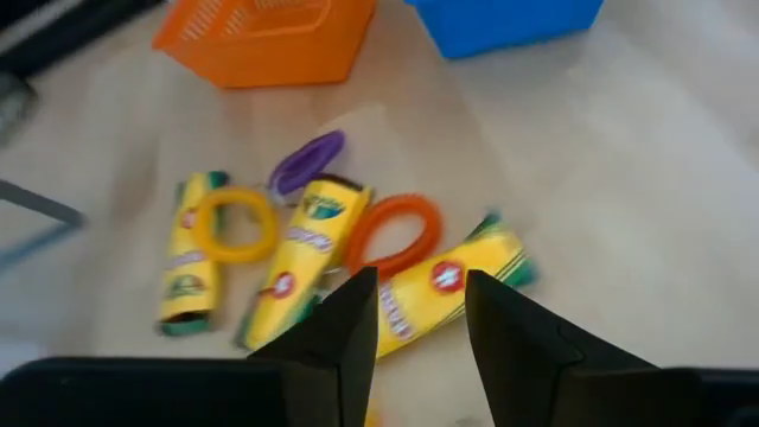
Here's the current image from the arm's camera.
Work out how far left or right the orange plastic basket at (x=252, y=43) is from the claw. No need to be exact. Reply in plain English. Answer: 4 inches to the left, approximately.
What's the remaining forward stroke to the orange plastic basket at (x=252, y=43)? No need to be exact. Reply in plain English. Answer: Around 7 inches forward.
How much farther forward along the gripper's axis is the blue basket at (x=472, y=25) than the fingertips? No need to be exact. Reply in plain English. Answer: 6 inches in the pointing direction.
What two moves in the plane perpendicular to the gripper's axis would put the TCP in line with the blue basket at (x=472, y=25)? No need to be exact. Reply in plain English. Answer: Move 2 inches to the right and 3 inches up to align with the blue basket at (x=472, y=25).
How far off is the yellow packet at (x=422, y=294) from the fingertips in each gripper direction? No need to be exact. Reply in plain English. Answer: To get to the yellow packet at (x=422, y=294): 0 inches to the right, 1 inch down and 2 inches forward.
Figure out if the end effector must move up or down in its own image frame to point at the orange plastic basket at (x=252, y=43). Reply in plain English. Answer: Up.
